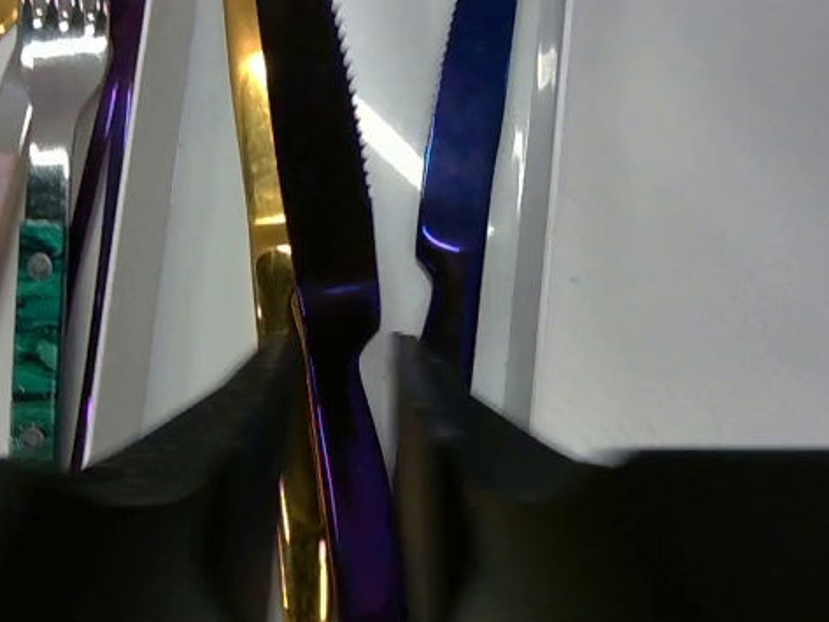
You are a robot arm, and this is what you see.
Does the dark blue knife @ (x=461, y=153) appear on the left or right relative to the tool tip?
right
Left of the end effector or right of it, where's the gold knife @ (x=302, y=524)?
left
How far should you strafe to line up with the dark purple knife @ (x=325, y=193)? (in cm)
left by 0.5 centimeters
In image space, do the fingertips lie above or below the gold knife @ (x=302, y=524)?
above
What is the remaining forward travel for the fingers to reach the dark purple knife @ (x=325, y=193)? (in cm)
4.8 centimeters
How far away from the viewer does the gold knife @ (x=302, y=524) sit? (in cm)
18.1 centimeters
